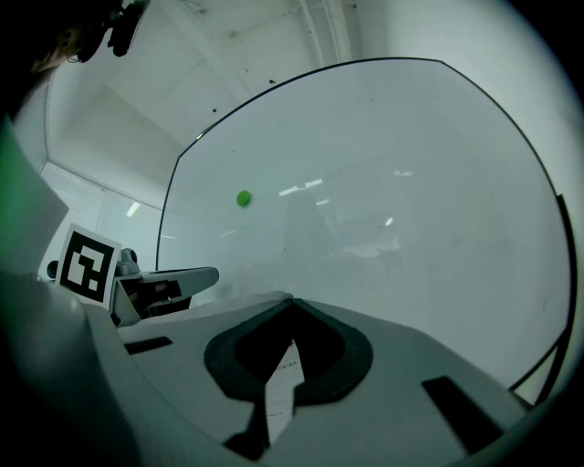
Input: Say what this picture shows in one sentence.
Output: A wide-angle view from a gripper shows a shiny white board with a dark edge and one small green round item on it, in a white room.
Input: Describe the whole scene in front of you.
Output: A large, glossy white panel with a thin dark border fills most of the view, with a small round green object on it and light reflections across its surface. In the foreground are pale gripper parts, including a finger at the left near a black-and-white square marker. White walls and a pale ceiling are visible around the panel.
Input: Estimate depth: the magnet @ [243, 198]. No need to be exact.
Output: About 9 in.
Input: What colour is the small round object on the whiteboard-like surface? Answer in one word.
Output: Green
